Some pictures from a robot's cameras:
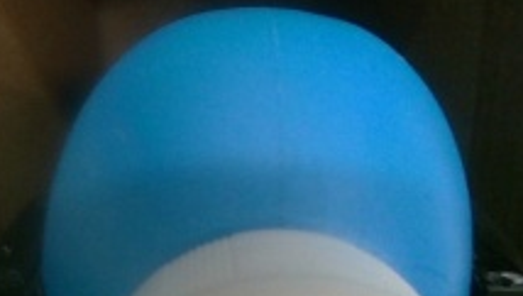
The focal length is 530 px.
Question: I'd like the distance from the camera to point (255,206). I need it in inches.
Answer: 2.7

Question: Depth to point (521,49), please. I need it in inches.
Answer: 3.7

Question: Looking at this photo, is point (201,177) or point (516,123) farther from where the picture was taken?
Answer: point (516,123)

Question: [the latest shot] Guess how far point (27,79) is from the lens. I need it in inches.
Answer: 4.7

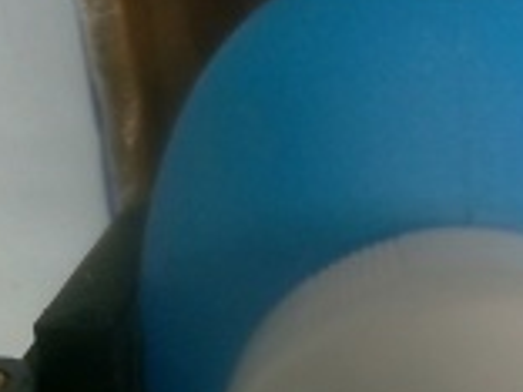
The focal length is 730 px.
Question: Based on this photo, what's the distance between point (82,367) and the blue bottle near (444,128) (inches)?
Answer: 2.0

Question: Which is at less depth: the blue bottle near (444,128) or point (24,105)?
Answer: blue bottle near (444,128)

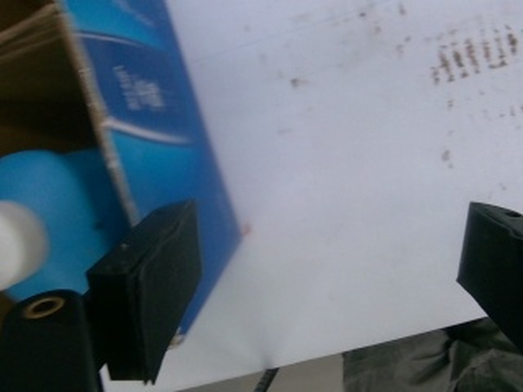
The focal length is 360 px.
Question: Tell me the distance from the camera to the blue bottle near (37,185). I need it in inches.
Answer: 6.2

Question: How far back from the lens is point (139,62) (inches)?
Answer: 8.1

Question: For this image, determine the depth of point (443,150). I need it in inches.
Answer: 11.5

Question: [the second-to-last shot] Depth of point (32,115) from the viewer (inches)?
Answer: 11.6

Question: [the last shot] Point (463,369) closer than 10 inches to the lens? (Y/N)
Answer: N.

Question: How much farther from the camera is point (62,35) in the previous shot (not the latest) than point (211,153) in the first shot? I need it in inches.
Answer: 8.5

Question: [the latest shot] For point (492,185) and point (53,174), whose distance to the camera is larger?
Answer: point (492,185)

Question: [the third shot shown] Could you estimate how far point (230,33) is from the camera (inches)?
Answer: 11.6

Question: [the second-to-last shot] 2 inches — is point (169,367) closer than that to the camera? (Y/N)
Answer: N.

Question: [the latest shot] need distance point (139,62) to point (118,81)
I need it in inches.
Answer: 1.5

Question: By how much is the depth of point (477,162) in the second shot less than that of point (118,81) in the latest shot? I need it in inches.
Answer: 3.7

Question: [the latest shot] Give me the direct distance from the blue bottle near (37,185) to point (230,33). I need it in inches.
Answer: 7.9

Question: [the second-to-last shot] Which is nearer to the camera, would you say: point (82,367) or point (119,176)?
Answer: point (82,367)

